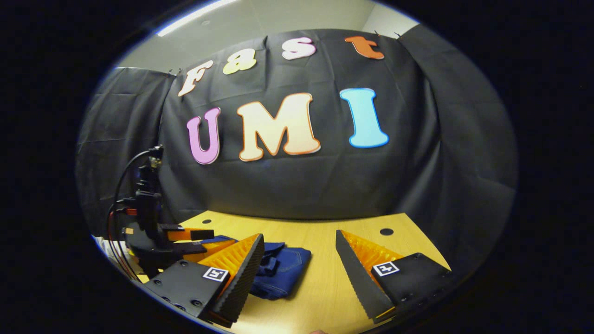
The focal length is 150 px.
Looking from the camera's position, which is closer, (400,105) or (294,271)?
(294,271)

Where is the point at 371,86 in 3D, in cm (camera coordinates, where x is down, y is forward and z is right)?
(-43.9, 51.1, 33.4)

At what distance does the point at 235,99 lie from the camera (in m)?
0.620

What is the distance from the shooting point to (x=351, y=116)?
1.772 ft

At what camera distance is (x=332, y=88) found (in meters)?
0.549

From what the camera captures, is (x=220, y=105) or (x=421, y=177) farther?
(x=220, y=105)

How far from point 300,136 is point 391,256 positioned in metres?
0.556

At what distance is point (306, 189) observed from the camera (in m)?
0.602

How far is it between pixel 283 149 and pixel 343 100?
0.351m

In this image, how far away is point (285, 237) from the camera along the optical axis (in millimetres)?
511

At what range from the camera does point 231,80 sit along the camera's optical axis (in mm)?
615

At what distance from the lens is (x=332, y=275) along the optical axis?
0.285 m

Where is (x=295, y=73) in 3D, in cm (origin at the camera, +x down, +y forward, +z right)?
(-53.9, 57.5, -1.0)

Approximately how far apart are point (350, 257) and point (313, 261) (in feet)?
1.117

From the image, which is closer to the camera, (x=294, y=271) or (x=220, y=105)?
(x=294, y=271)

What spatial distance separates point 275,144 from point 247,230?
43.5cm

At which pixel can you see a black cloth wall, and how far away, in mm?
[297,185], 605 mm

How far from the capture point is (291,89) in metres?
0.583
